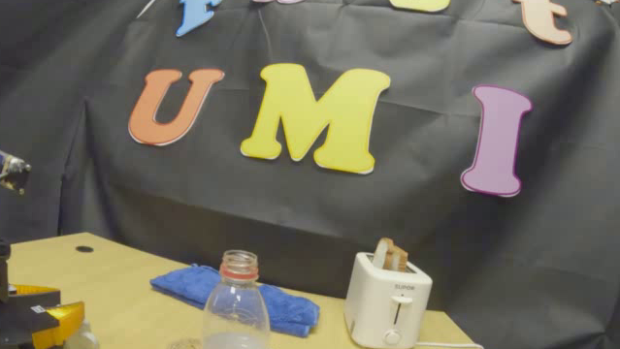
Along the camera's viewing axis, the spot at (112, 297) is 51.1 centimetres out.
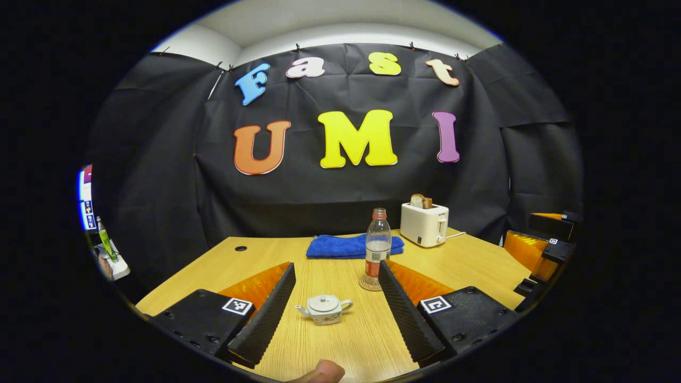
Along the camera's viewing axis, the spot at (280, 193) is 70.2 centimetres out.
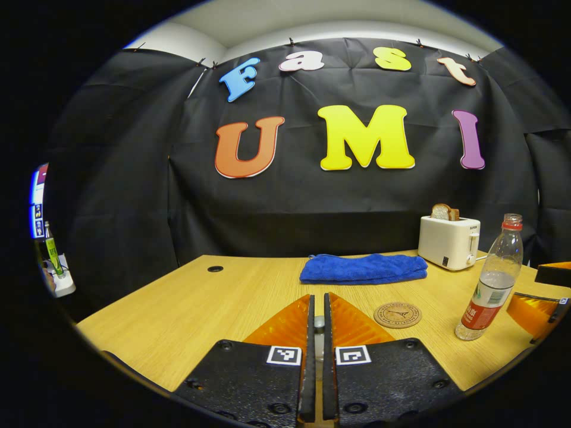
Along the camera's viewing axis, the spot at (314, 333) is 8.7 centimetres out.
